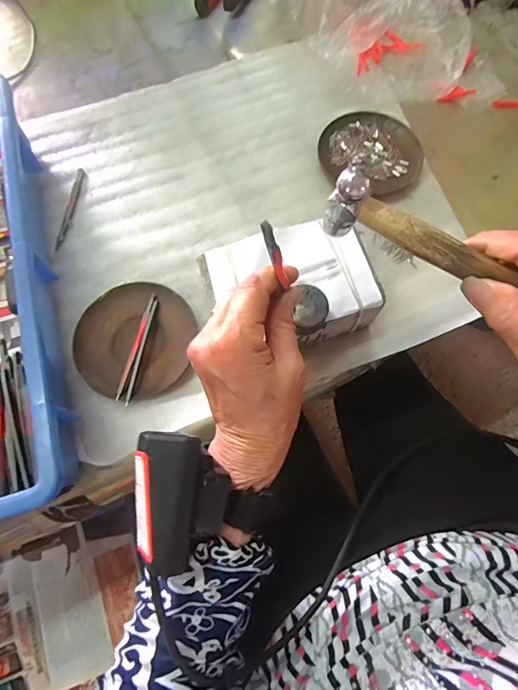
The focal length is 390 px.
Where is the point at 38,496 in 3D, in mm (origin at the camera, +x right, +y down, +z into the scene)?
(-152, 105, 266)

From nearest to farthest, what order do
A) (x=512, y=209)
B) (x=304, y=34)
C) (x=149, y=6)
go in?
(x=512, y=209) → (x=304, y=34) → (x=149, y=6)

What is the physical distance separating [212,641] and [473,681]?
136 millimetres

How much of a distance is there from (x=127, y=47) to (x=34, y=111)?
153 mm

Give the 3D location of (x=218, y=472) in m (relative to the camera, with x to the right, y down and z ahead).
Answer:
(-0.023, 0.071, 0.215)

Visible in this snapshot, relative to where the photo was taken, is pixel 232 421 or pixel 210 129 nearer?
pixel 232 421

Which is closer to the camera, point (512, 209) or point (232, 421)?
point (232, 421)

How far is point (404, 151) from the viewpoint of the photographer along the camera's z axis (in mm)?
442

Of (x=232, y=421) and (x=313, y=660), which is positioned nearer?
(x=232, y=421)

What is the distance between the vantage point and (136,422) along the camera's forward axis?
13.30 inches

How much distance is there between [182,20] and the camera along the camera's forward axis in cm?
53.6

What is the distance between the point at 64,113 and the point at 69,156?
6.9 cm

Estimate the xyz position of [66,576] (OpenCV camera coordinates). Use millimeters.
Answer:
(-280, 338, 563)

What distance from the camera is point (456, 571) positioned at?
273 millimetres

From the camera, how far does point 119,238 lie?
1.368ft

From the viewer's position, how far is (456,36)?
0.45 m

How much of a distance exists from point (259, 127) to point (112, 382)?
0.34 meters

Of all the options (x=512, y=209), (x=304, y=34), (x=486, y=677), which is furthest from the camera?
(x=304, y=34)

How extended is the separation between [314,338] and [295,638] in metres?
0.24

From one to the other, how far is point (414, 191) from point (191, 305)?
0.917 ft

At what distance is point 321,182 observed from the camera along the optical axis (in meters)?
0.43

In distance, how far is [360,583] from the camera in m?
0.30

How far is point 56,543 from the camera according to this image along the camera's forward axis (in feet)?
1.87
